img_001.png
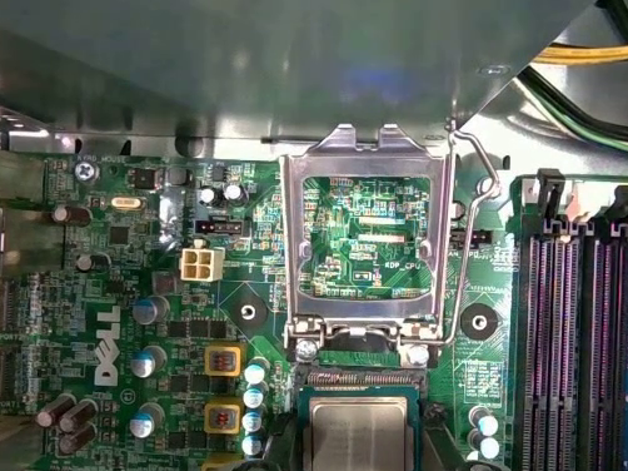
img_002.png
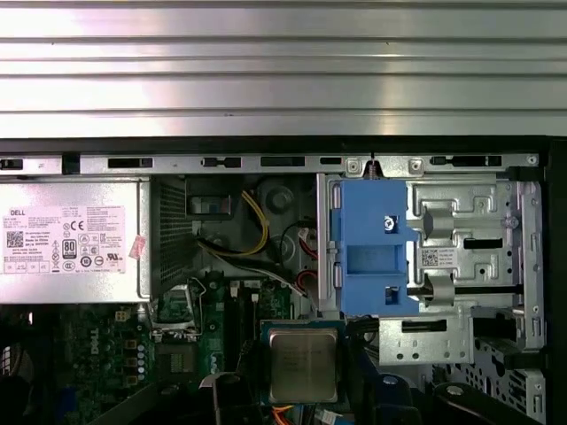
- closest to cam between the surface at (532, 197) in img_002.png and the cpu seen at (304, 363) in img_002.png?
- The cpu seen at (304, 363) in img_002.png sits closer.
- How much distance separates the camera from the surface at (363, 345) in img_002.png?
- It's 14.3 cm away.
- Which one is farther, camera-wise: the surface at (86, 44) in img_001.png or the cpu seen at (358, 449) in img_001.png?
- The cpu seen at (358, 449) in img_001.png, it's more distant.
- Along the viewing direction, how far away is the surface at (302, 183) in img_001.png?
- That's 15.2 cm.
